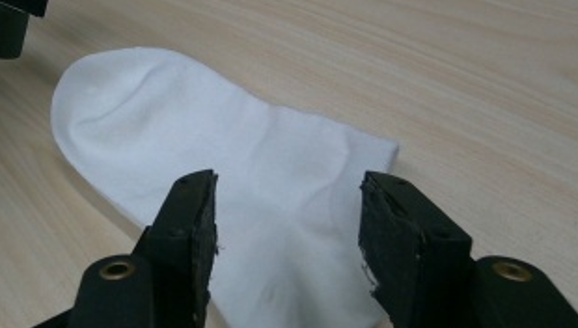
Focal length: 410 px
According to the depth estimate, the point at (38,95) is 22.1 cm from the camera.
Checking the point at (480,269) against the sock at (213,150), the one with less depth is the point at (480,269).
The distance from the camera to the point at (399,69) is 20.1 cm.
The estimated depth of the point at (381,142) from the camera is 17.1 cm.
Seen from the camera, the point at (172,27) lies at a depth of 23.7 cm.
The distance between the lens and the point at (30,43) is 24.7 cm.
